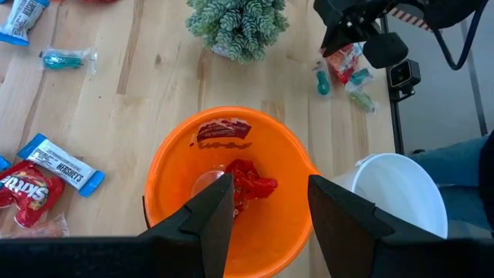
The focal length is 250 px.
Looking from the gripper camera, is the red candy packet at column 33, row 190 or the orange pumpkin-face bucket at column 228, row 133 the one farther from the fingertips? The red candy packet
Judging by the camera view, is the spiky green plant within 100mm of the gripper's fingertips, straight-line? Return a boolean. False
